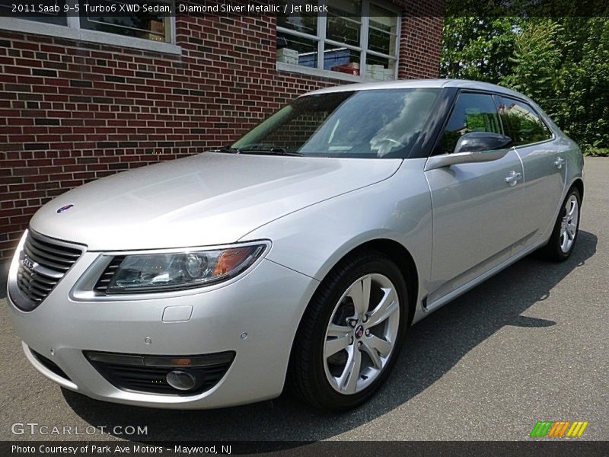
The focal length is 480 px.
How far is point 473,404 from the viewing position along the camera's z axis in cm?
236

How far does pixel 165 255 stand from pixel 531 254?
403 centimetres

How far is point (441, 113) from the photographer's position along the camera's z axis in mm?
2900

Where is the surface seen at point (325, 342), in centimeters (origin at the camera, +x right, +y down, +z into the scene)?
(9, 49, 207)

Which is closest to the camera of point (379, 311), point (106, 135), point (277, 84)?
point (379, 311)

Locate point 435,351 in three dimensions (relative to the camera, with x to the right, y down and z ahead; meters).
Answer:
(0.78, 0.73, 2.89)

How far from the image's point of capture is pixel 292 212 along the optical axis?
2.01 m

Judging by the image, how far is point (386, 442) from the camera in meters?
2.09

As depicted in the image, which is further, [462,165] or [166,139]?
[166,139]

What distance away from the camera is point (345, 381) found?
2209mm

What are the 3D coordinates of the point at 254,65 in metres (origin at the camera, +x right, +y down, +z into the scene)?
(-0.67, -2.17, 6.47)

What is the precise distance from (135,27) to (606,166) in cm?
1364

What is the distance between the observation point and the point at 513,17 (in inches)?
810

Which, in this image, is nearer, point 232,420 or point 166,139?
point 232,420

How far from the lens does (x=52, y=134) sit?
15.2 feet

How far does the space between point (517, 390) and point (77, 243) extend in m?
2.21

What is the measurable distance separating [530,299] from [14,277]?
3.43 m

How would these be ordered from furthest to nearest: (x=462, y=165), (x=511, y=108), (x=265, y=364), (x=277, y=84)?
(x=277, y=84) → (x=511, y=108) → (x=462, y=165) → (x=265, y=364)

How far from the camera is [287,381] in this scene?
2094mm

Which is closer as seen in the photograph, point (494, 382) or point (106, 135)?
point (494, 382)

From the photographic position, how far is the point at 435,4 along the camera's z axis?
9.73 metres

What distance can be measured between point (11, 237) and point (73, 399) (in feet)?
8.63

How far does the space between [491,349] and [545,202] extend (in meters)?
1.62
